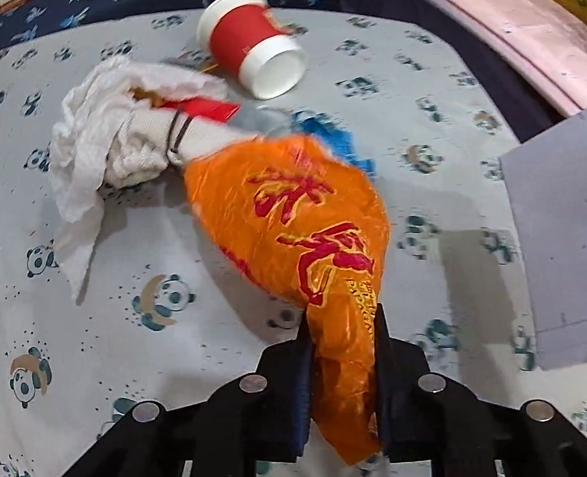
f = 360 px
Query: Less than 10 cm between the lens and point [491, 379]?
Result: No
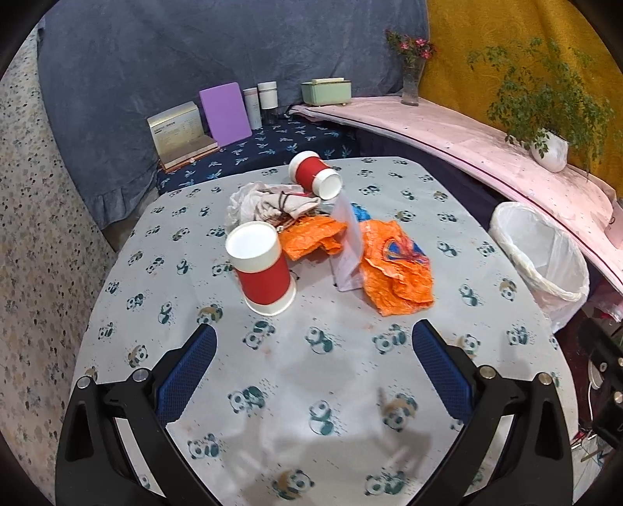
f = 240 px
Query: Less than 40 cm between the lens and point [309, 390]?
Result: Yes
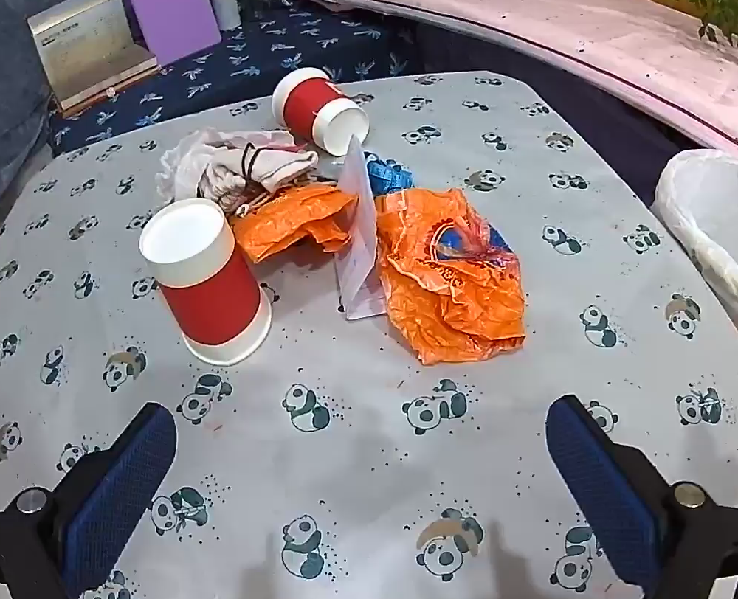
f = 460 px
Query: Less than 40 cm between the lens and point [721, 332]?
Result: Yes
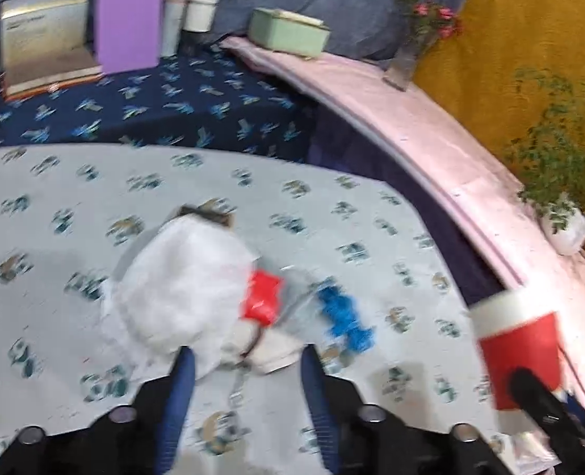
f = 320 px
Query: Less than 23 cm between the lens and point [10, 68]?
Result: No
